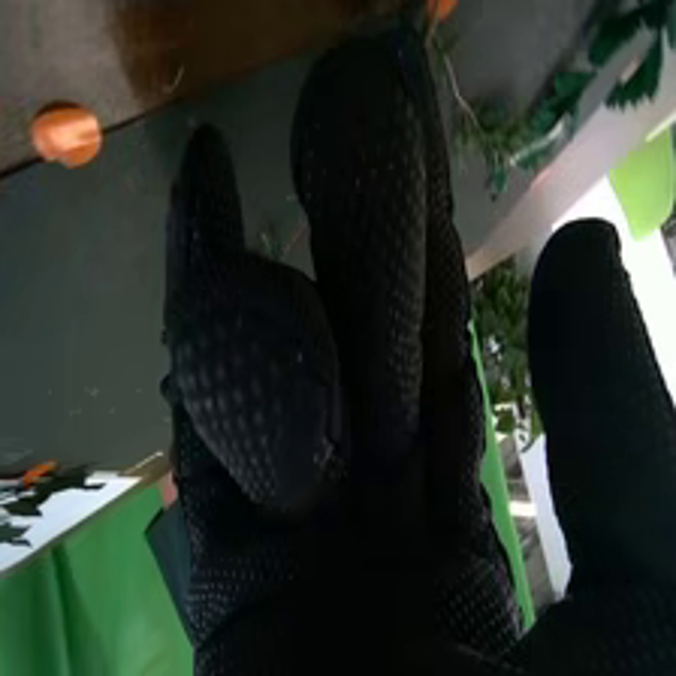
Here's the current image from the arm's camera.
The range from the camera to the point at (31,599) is 1.093 m.
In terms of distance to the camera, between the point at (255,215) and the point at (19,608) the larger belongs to the point at (19,608).
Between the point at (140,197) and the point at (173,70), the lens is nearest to the point at (173,70).
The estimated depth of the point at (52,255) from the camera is 0.102 m.
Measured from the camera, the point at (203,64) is 0.083 m away.
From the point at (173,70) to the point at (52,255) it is 0.056 m.
